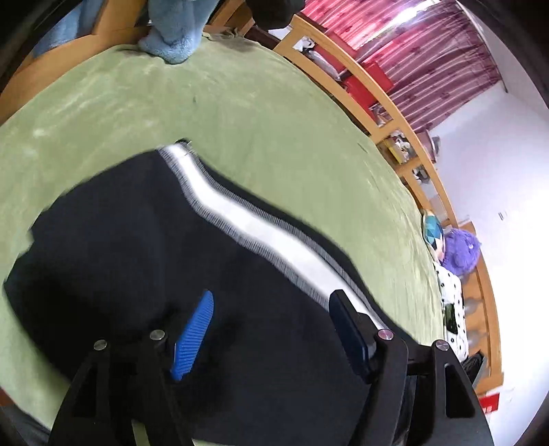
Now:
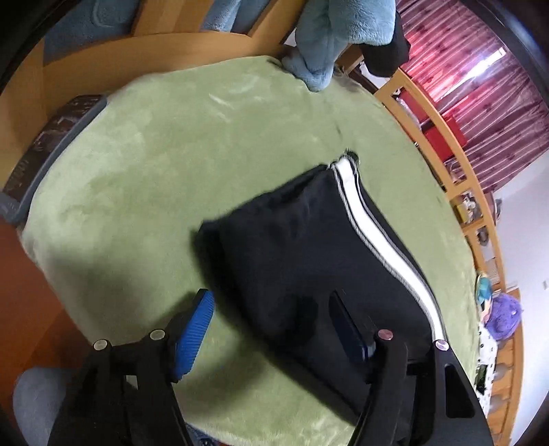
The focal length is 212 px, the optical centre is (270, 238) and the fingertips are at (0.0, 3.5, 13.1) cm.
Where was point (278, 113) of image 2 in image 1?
[105, 109]
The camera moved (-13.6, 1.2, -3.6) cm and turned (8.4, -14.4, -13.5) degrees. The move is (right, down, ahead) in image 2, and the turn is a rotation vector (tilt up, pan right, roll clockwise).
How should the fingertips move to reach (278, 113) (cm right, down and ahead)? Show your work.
In image 1: (105, 109)
Lens distortion: too large to triangulate
Estimated depth ≈ 27.5 cm
Right of the camera ≈ 1.2 cm
Down from the camera ≈ -18.6 cm
Offset = (right, down, depth) − fingertips = (1.2, -18.6, 27.5) − (0.0, 3.5, 13.1) = (1.2, -22.1, 14.4) cm
Between the fingers? no
